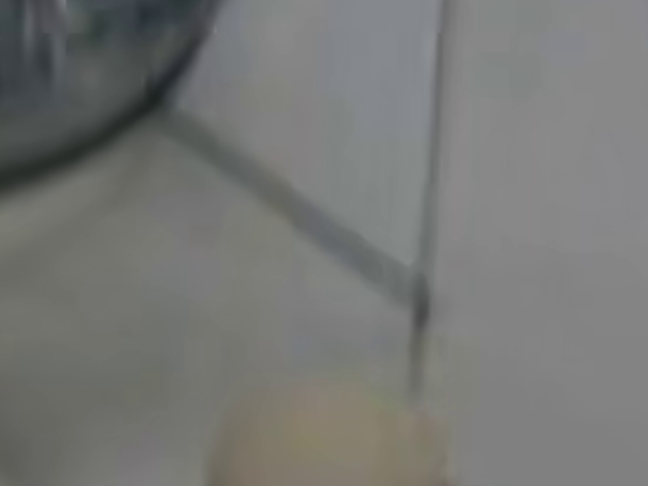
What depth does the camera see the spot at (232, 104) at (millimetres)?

493 millimetres.

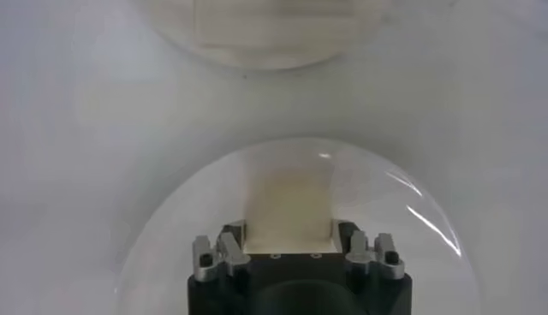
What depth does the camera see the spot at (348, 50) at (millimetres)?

278 millimetres.

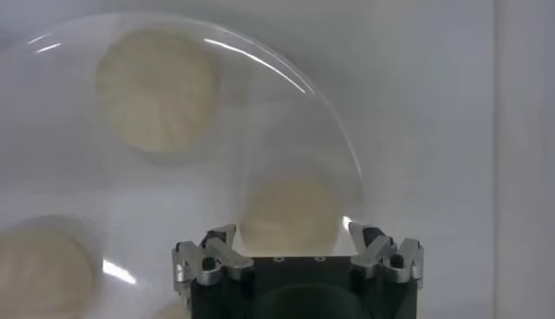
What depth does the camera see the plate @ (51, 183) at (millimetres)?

202 millimetres.

